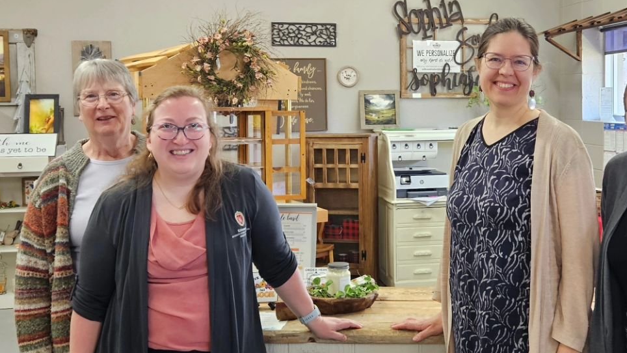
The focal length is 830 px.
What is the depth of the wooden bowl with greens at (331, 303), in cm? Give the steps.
Edges: (274, 305), (378, 294)
Real size: about 32.8 cm
Size in pixels = sqrt((378 - 274)^2 + (305 - 294)^2) = 105 px
Depth = focal length * real size / size in pixels = 830 * 32.8 / 105 = 259.3 cm
